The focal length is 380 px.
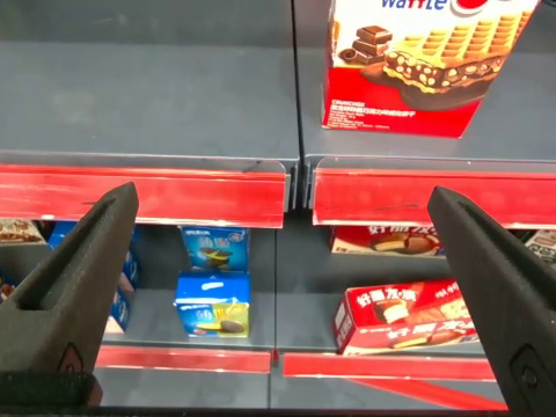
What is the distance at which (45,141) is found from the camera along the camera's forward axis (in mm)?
258

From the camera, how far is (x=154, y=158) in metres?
0.253

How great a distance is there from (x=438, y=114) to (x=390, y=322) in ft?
1.056

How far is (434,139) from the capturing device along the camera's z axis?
26.3 centimetres

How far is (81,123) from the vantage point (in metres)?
0.270

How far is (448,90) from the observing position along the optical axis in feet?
0.770

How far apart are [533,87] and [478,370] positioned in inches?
18.12

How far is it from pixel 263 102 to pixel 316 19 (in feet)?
0.433

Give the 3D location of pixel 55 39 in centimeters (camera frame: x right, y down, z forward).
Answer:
(-20.3, -15.3, 33.2)

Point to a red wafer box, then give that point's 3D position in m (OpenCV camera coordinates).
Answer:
(423, 64), at (0.084, -0.083, 0.222)

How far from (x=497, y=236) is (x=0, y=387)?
11.2 cm

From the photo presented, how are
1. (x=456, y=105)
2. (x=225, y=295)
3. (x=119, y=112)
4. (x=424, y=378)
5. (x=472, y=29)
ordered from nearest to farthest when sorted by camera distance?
(x=472, y=29) < (x=456, y=105) < (x=119, y=112) < (x=225, y=295) < (x=424, y=378)

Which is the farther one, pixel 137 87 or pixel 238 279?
pixel 238 279

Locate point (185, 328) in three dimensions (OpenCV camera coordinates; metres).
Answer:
(-0.133, 0.173, 0.541)

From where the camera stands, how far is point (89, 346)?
0.284 feet

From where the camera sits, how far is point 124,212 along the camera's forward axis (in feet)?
0.357

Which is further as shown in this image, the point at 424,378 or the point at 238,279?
the point at 424,378

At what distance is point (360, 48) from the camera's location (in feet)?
0.709
